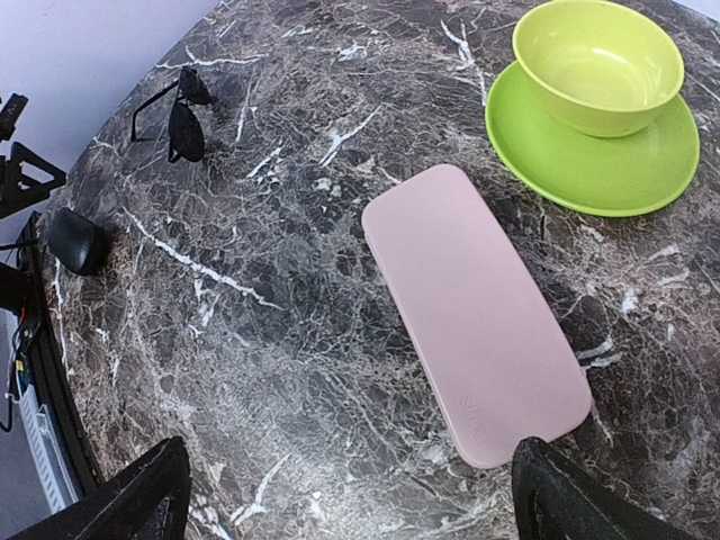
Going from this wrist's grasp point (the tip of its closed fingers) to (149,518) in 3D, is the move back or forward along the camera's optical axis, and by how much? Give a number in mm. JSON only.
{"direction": "back", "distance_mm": 21}

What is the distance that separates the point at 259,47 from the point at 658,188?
17.28 inches

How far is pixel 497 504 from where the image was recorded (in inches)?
6.60

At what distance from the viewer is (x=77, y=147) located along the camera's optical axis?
1.790 ft

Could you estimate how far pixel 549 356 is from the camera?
0.523ft

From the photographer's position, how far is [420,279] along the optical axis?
7.80 inches

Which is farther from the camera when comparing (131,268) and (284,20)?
(284,20)

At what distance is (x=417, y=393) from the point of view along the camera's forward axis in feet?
0.680

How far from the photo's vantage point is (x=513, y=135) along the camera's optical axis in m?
0.229

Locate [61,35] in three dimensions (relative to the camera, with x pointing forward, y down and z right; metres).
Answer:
(0.423, -0.383, -0.468)

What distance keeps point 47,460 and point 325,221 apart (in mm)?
410

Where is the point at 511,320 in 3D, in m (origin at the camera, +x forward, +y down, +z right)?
(0.172, 0.023, 0.077)

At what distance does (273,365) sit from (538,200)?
201 millimetres

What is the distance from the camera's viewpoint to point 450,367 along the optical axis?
0.176m

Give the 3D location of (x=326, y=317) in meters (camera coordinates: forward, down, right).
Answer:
(0.246, 0.030, -0.014)

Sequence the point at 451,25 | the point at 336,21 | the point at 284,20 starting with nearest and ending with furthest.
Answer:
1. the point at 451,25
2. the point at 336,21
3. the point at 284,20

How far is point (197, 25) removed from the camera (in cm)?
53.7

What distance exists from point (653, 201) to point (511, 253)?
9.7 centimetres

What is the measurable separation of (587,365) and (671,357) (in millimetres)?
52

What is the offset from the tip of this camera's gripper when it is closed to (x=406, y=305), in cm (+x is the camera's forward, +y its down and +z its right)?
(10.3, -3.4, 2.9)

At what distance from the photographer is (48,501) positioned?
0.287 meters

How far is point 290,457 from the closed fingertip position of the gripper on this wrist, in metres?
0.147

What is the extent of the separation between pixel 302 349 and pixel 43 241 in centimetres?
52.9

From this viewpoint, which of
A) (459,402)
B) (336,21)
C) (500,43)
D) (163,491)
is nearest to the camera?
(163,491)

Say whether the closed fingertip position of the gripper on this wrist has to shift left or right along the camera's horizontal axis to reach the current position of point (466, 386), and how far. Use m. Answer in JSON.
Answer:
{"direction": "right", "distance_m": 0.054}

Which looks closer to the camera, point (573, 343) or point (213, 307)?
point (573, 343)

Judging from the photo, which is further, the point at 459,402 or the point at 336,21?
the point at 336,21
